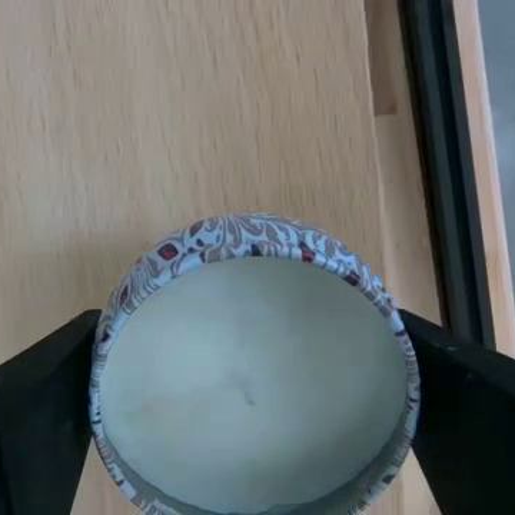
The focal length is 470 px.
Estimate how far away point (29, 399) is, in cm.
6.8
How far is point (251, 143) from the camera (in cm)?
12.7
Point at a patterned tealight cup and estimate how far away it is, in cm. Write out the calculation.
Position in the image: (253, 386)
Opposite edges: (92, 364), (417, 364)
Size in the image = 417 - 92 = 325 px
Physical size ~ 5.8 cm
Depth = focal length * physical size / size in the image = 470 * 5.8 / 325 = 8.4 cm
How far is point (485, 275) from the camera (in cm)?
26.1
